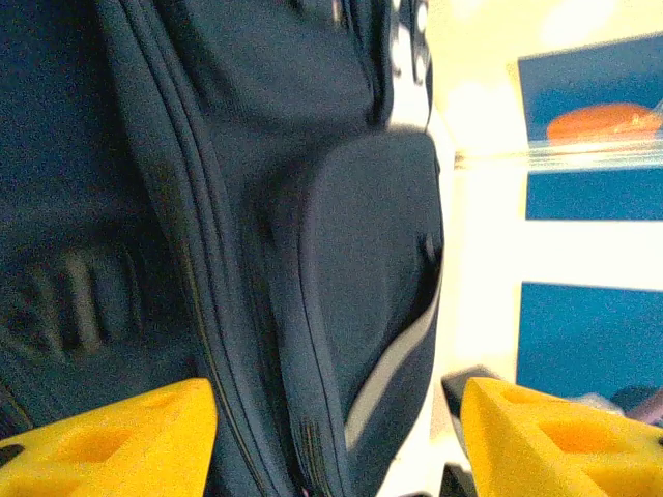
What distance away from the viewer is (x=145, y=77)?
11.1 centimetres

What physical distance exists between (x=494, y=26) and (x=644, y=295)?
19.14 inches

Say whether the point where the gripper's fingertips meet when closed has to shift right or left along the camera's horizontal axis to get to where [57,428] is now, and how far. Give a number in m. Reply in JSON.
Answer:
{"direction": "left", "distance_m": 0.049}

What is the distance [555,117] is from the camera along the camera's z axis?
645 millimetres

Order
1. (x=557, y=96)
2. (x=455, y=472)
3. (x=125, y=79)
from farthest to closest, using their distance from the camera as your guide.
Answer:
(x=557, y=96) → (x=455, y=472) → (x=125, y=79)

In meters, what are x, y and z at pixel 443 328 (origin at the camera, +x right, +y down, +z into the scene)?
(0.212, 0.153, 0.771)

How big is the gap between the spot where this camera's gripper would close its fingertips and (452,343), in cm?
71.6

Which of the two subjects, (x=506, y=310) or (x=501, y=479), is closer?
(x=501, y=479)

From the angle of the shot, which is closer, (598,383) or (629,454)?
(629,454)

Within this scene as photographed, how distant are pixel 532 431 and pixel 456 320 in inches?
28.89

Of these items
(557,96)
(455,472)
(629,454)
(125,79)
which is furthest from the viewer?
(557,96)

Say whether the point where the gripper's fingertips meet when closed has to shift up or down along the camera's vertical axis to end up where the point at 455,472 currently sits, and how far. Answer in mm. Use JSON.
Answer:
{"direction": "down", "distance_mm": 85}

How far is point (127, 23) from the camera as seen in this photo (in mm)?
107

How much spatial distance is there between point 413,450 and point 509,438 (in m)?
0.62

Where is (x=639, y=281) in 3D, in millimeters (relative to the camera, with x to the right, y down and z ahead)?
(497, 54, 651)

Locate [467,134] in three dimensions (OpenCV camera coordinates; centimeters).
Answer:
(24.4, -20.5, 73.0)

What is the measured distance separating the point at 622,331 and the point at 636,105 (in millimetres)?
349

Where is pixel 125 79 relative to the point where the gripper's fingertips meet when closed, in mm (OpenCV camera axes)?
(-58, -81, 16)

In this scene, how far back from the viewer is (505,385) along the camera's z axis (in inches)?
3.36

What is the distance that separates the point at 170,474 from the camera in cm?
7.1

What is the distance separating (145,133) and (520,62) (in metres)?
0.56

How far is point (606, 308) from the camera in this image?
0.66m

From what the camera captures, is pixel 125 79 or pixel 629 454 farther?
pixel 125 79

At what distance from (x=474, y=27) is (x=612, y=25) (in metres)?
0.15

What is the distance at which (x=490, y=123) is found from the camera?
686mm

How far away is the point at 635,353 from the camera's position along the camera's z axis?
0.63m

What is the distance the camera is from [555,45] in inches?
19.42
